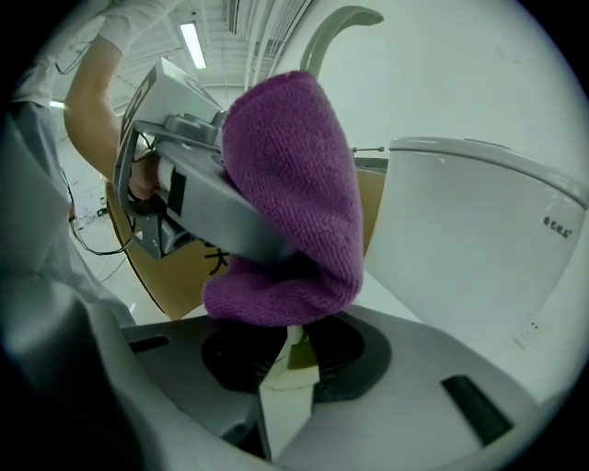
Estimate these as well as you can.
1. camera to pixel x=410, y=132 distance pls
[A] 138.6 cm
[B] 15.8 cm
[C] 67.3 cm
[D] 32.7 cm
D
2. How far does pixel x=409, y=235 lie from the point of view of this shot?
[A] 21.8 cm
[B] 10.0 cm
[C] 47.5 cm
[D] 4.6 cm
A
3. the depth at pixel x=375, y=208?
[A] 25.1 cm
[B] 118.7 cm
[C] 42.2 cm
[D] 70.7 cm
C
